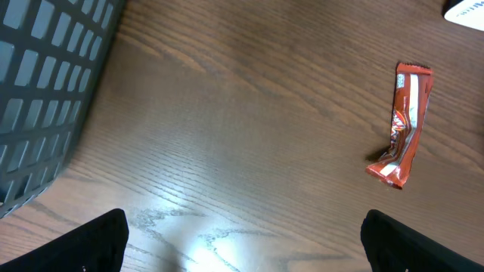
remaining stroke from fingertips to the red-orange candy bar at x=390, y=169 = 20 centimetres
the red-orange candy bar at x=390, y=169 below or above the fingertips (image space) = above
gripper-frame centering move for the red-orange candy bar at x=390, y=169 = right: 19 centimetres, then down: 11 centimetres
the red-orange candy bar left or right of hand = right
